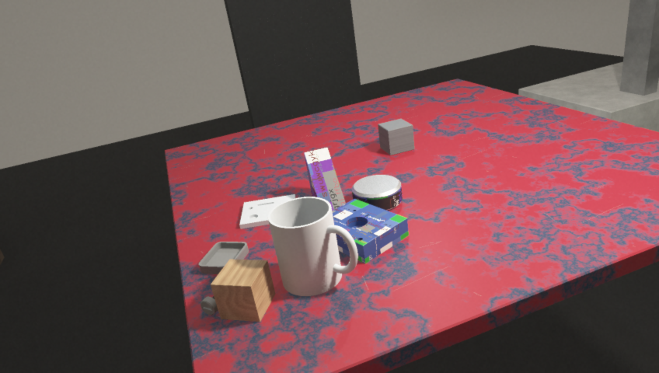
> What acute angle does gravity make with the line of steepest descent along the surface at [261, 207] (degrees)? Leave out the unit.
89
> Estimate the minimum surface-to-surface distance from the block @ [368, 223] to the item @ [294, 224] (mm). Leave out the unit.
26
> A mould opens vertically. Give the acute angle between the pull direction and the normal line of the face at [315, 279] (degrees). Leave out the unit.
90
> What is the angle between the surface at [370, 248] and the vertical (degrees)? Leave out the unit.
0
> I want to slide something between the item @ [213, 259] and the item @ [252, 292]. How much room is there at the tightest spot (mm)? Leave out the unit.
51
